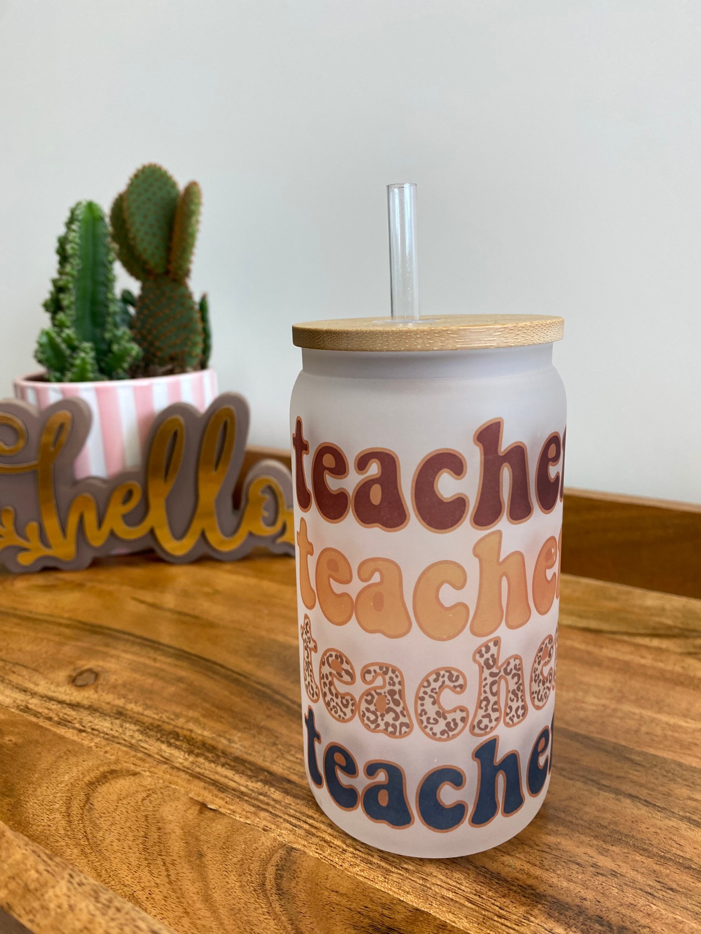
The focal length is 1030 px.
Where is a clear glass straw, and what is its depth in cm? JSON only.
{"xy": [403, 251], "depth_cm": 29.6}
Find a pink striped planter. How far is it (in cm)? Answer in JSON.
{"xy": [121, 412], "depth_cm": 45.7}
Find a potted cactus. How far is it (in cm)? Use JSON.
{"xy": [124, 325], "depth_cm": 50.5}
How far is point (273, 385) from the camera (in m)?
0.535
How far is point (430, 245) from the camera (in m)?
0.458
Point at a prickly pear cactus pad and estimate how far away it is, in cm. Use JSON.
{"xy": [163, 269], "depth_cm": 47.3}
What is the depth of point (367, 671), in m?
0.276
